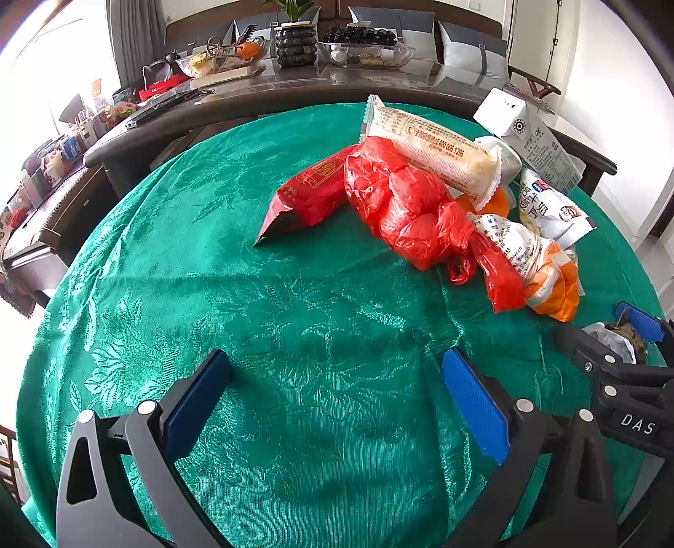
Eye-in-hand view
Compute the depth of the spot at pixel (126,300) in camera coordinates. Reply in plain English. It's about 127 mm away.
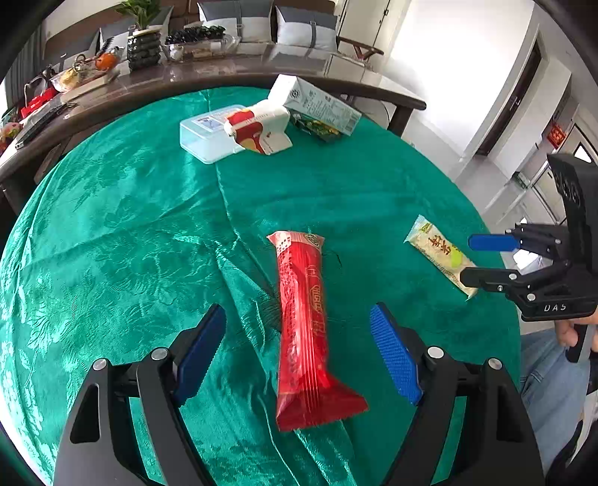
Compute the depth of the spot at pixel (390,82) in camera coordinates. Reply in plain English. It's about 614 mm away.
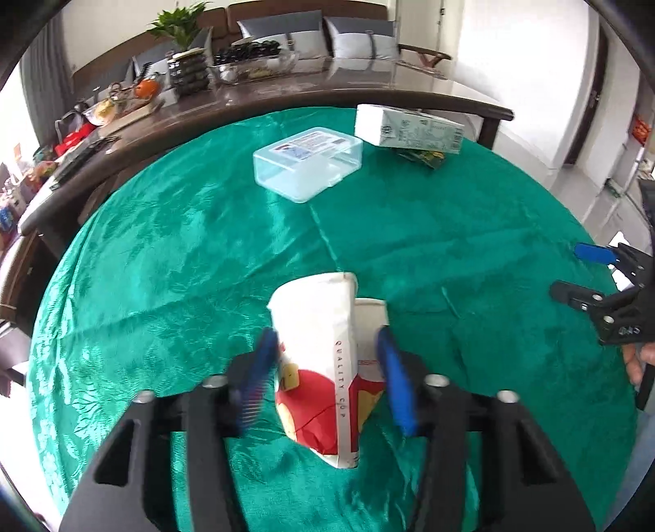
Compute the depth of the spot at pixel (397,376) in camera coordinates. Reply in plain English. It's about 81 mm away.
